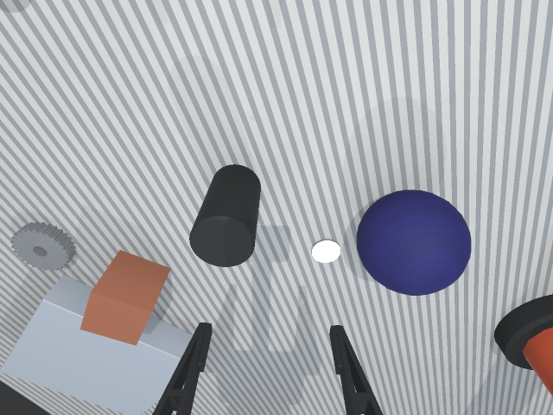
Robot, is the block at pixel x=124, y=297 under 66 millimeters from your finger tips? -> nope
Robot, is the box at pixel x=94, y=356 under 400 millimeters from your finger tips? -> yep
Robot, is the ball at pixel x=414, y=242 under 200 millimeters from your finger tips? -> yep
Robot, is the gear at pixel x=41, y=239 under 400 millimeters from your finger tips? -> yep
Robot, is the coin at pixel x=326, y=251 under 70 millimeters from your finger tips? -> nope
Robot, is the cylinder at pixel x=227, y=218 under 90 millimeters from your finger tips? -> yep
